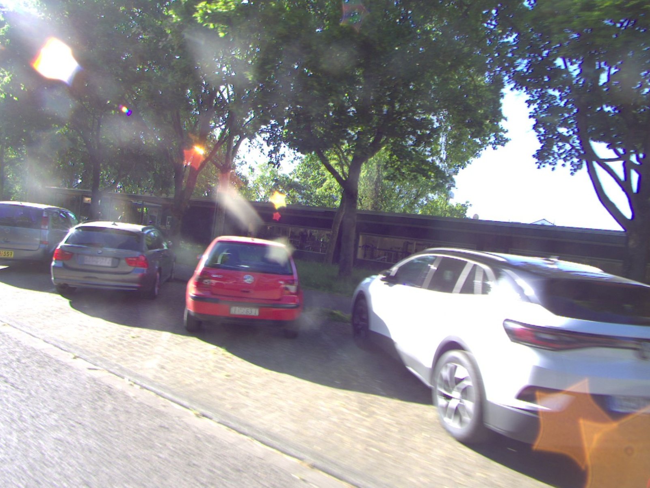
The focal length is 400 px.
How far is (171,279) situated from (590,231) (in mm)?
19167

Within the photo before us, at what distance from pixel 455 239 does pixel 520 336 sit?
22.4m

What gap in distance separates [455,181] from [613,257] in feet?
40.0

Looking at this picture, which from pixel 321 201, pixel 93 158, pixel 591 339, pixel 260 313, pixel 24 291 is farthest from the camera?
pixel 321 201

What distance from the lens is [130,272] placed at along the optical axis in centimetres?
727

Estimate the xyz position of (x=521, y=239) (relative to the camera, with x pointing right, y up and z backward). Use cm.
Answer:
(1110, 25, -2264)

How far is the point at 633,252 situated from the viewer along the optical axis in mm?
10056

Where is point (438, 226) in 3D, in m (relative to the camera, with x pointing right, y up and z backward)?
(6.47, 0.95, -22.94)

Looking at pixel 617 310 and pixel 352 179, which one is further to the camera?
pixel 352 179

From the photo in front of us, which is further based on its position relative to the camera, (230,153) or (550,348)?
(230,153)

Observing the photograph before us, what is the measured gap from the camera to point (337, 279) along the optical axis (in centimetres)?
1426

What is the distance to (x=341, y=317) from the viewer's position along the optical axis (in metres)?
8.15

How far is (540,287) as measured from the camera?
3009 millimetres

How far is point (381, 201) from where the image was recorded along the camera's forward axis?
168 ft

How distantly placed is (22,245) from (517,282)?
34.2ft

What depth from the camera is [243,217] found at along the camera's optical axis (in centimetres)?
3233

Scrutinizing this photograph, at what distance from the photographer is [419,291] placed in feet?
14.9

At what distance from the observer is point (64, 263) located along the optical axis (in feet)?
22.9

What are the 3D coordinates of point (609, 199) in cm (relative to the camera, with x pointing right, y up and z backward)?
(735, 109, -1034)

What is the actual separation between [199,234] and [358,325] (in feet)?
100

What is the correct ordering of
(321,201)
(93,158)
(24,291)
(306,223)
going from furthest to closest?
(321,201) → (306,223) → (93,158) → (24,291)

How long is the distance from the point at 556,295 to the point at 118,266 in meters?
6.80

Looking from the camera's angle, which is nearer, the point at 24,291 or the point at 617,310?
the point at 617,310
